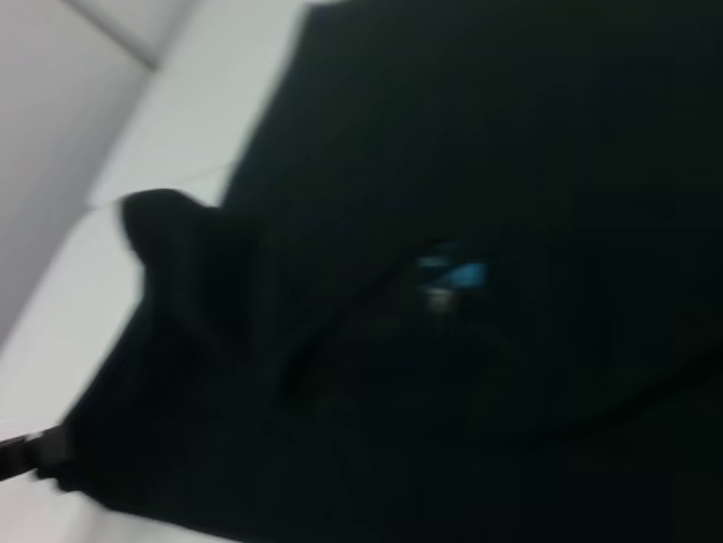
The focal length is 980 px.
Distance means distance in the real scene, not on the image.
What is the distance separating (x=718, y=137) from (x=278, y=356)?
9.80 inches

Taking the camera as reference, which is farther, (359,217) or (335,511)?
(359,217)

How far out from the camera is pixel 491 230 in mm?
444

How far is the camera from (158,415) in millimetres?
574

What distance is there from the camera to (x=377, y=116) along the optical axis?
0.579 metres

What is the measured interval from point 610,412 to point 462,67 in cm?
25.5

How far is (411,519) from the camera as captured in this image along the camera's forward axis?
0.385 meters

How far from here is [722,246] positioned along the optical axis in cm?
34.4

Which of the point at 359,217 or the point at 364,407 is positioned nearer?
the point at 364,407

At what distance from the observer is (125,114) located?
40.01 inches

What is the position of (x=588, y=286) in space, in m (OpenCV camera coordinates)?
(0.088, 0.006, 0.381)

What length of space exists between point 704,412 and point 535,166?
0.530 feet

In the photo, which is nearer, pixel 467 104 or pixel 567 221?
pixel 567 221

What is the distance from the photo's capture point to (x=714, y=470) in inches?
11.92

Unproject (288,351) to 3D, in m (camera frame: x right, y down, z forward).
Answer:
(-0.038, 0.042, 0.513)

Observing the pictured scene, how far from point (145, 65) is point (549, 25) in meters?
0.618

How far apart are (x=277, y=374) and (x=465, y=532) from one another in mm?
173

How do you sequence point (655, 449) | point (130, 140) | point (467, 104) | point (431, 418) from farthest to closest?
point (130, 140), point (467, 104), point (431, 418), point (655, 449)

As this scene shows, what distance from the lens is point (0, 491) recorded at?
68.5cm

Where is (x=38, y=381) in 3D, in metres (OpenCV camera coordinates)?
(-0.240, 0.081, 0.742)

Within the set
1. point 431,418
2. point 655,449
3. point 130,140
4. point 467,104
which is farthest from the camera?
point 130,140

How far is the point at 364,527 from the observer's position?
40.2 centimetres

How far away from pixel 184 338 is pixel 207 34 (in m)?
0.403
